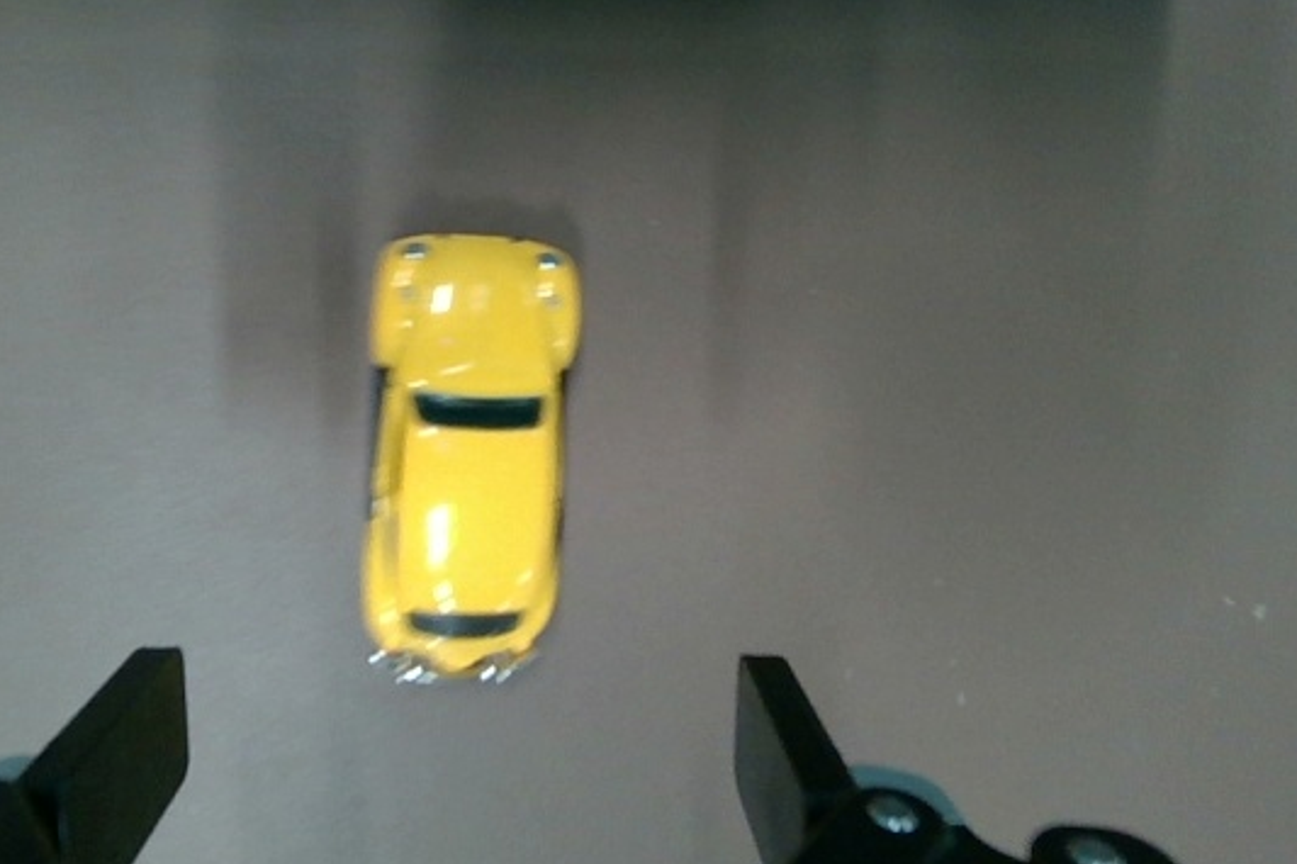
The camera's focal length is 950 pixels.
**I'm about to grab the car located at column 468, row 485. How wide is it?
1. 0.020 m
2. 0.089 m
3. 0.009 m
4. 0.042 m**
4.

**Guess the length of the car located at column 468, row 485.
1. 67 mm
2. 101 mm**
2.

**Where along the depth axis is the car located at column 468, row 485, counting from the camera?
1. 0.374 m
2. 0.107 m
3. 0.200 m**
3.

